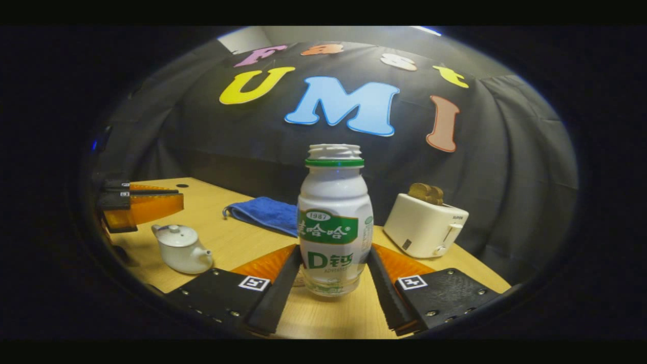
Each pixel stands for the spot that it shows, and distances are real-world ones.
Q: Between the point at <392, 253> and the point at <331, 307>, what's the distance?
A: 12.3 centimeters
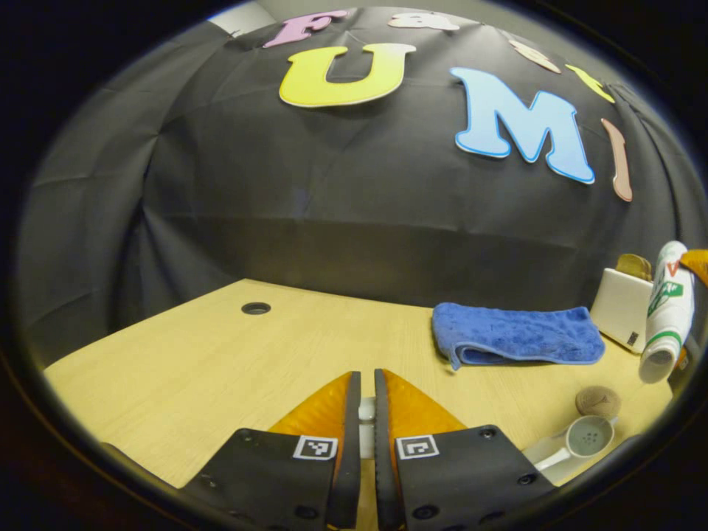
Q: Between the point at <260, 234> and the point at <546, 233>, what's the distance?
A: 70.3 centimeters
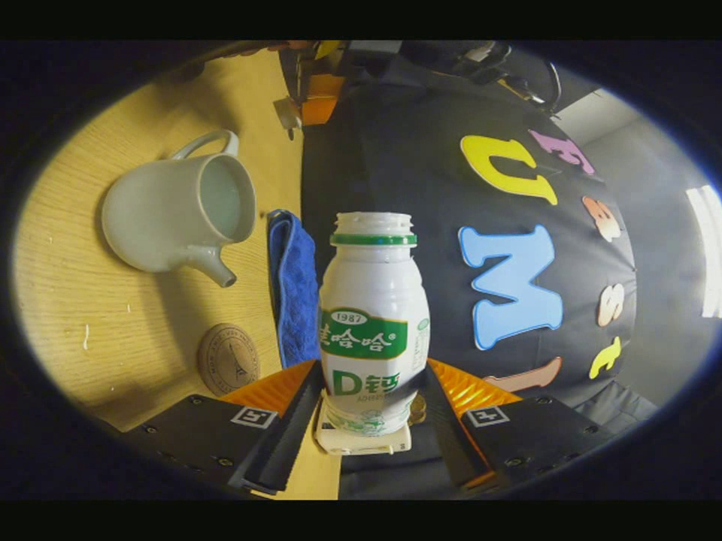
Q: Between the point at <470, 310> and the point at <411, 179>, what's the distance?
A: 39.9 centimeters
